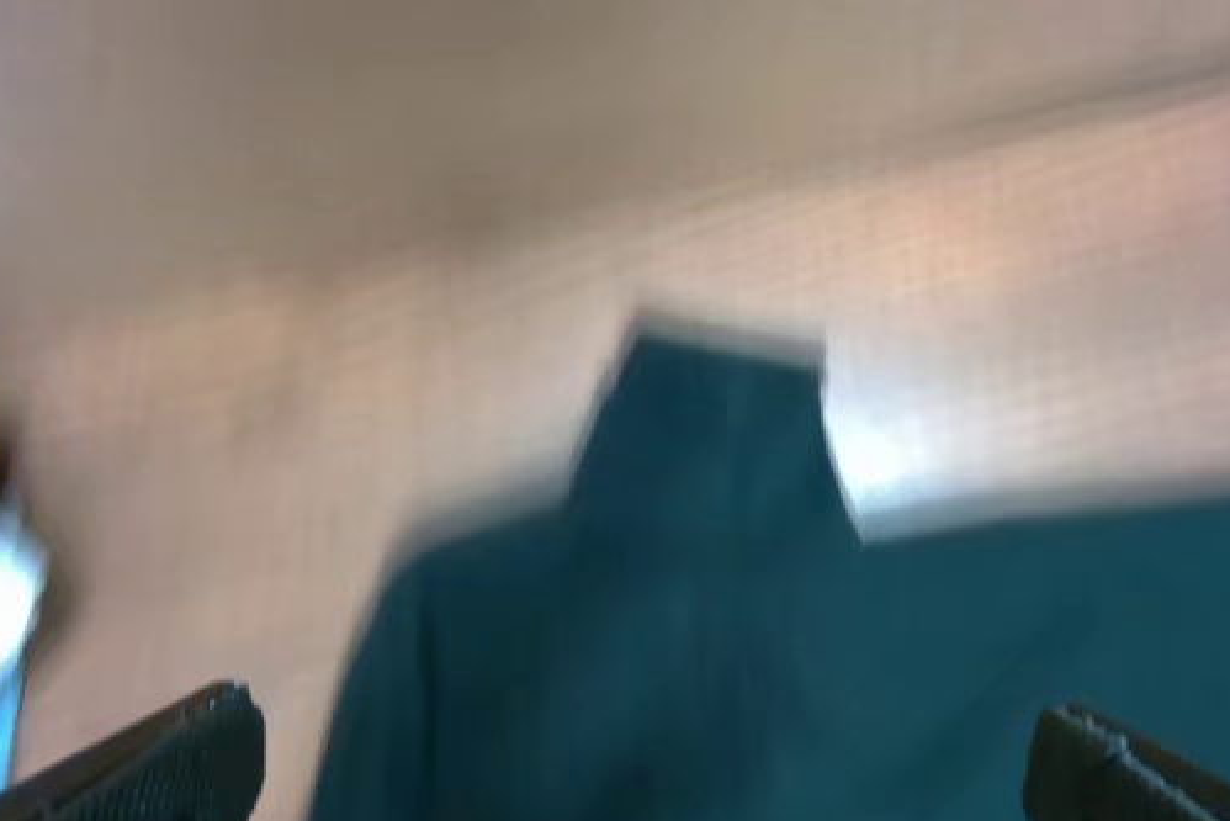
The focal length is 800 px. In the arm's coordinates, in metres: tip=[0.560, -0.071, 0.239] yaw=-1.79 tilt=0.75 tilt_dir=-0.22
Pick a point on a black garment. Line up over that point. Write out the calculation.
Black garment: pixel (684, 694)
Spot straight below the gripper: (642, 699)
Error right in the picture ≈ 0.017 m
Error up in the picture ≈ 0.003 m
Picture right, in the arm's axes = (cos(yaw), sin(yaw)) = (cos(-1.79), sin(-1.79)) = (-0.217, -0.976)
Picture up, in the arm's axes = (-sin(yaw), cos(yaw)) = (0.976, -0.217)
Move = error right × picture right + error up × picture up = 0.017 × (-0.217, -0.976) + 0.003 × (0.976, -0.217) = (-0.001, -0.017) m
New position = tip + move = (0.560, -0.071) + (-0.001, -0.017) = (0.559, -0.088) m
Length of the move = √((-0.001)² + (-0.017)²) = 0.017 m
Lined up already (within 0.02 m)? 0.017 < 0.02, so yes
